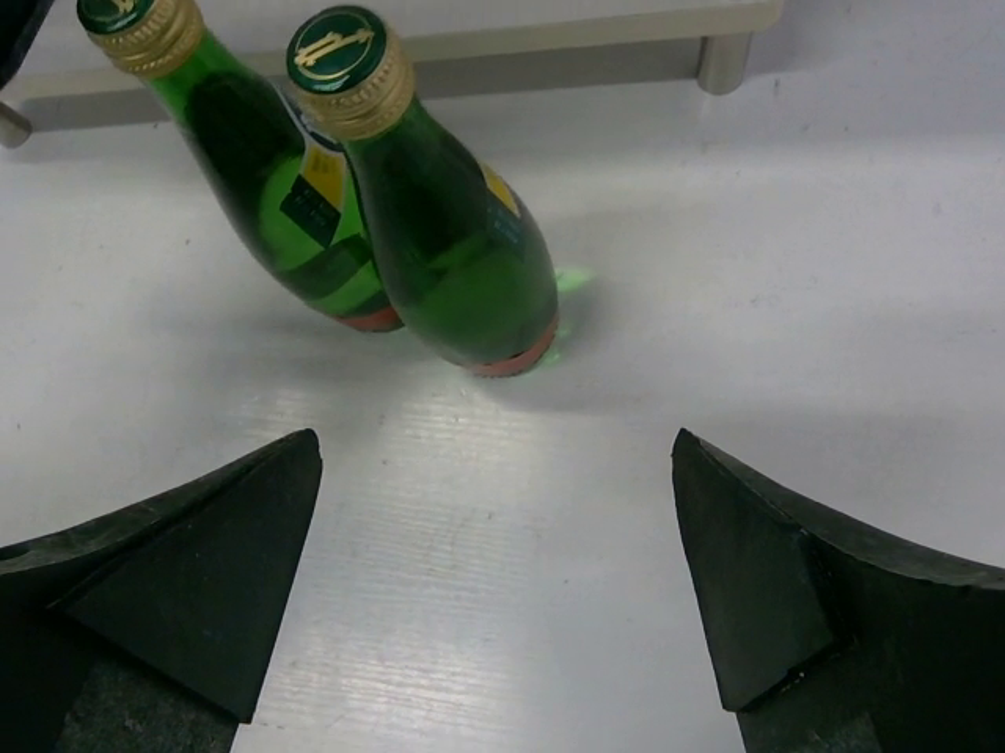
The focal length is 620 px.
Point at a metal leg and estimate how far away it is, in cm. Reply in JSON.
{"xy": [724, 54], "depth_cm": 30.6}
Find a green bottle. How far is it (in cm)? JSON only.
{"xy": [280, 179], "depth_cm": 21.1}
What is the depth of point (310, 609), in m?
0.296
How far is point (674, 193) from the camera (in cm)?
32.0
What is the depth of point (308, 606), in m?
0.296
